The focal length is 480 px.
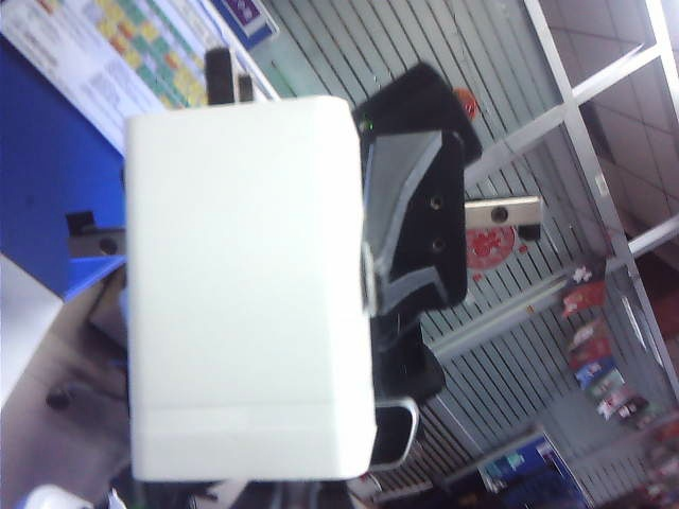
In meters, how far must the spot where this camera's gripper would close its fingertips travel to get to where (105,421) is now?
1.84

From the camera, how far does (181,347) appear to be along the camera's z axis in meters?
0.08

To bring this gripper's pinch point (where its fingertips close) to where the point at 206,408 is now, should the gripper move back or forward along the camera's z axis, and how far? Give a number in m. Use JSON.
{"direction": "back", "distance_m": 0.020}

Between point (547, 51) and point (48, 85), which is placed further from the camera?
point (547, 51)

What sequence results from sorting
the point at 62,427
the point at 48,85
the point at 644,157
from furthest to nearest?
the point at 644,157 > the point at 62,427 > the point at 48,85

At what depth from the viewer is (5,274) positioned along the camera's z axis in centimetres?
67.9

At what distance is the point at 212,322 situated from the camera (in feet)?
0.25

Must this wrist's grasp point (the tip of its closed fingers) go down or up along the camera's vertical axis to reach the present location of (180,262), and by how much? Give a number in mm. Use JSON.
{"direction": "up", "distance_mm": 37}

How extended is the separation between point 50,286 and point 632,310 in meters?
2.96

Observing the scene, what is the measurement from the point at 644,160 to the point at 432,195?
3361mm

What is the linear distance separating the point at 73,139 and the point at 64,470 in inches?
47.88

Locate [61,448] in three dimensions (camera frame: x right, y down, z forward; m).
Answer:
(-0.862, 0.577, 1.449)

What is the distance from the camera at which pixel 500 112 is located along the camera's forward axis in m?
2.07

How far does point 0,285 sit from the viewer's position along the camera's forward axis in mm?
661

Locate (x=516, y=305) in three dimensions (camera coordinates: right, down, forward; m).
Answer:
(0.924, 0.277, 2.665)

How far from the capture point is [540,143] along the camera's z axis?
2.21 meters

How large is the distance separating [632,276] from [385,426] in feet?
9.58

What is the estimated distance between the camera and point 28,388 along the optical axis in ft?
4.81

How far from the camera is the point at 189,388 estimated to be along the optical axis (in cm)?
7.6

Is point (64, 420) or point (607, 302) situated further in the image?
point (607, 302)

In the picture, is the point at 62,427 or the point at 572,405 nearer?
the point at 62,427

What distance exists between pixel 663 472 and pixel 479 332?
2.34 meters

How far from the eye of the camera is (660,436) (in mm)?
3465

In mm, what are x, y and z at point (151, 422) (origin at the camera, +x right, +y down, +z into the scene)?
(-31, 26, 77)

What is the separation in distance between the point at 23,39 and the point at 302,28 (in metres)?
1.34

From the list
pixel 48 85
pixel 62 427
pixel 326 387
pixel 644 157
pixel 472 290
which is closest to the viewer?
pixel 326 387

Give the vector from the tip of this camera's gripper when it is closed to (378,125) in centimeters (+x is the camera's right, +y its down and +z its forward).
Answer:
(2.4, -10.2, 14.2)
